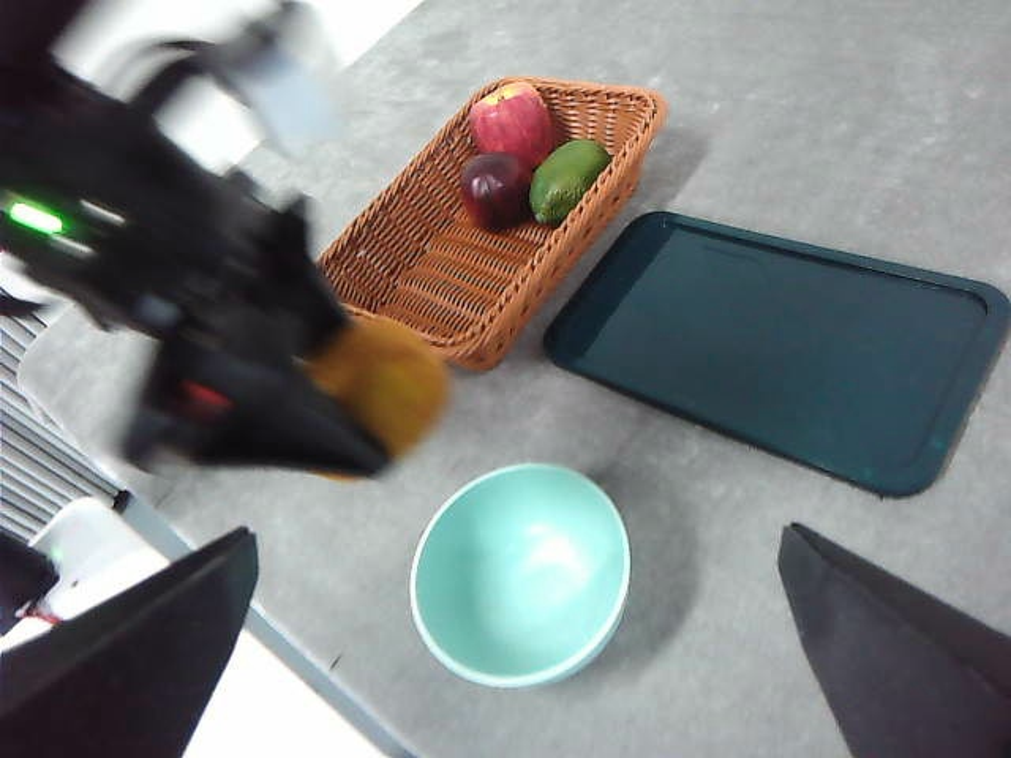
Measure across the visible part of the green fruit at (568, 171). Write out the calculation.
Real span ≈ 7.4 cm
Edges: (534, 216), (592, 141)
Span in pixels = √((592 - 534)² + (216 - 141)²) = 95 px
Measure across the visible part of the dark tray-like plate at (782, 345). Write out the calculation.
Real span ≈ 26.9 cm
Edges: (600, 259), (974, 406)
Span in pixels = √((974 - 600)² + (406 - 259)²) = 402 px
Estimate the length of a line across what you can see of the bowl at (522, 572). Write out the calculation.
Real span ≈ 11.8 cm
Edges: (519, 465), (519, 687)
Span in pixels = 687 - 465 = 222 px
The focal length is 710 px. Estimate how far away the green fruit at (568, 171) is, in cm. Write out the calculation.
Distance = focal length · real span / span in pixels = 710 · 7.4 / 95 = 55.3 cm
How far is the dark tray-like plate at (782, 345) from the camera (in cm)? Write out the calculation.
Distance = focal length · real span / span in pixels = 710 · 26.9 / 402 = 47.5 cm
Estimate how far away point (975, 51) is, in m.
0.58
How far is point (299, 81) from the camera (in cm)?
24.8
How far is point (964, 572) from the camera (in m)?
0.36
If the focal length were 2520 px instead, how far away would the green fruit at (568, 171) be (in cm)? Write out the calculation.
Distance = focal length · real span / span in pixels = 2520 · 7.4 / 95 = 196.3 cm
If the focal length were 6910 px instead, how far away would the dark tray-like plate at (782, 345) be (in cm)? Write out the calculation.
Distance = focal length · real span / span in pixels = 6910 · 26.9 / 402 = 462.4 cm
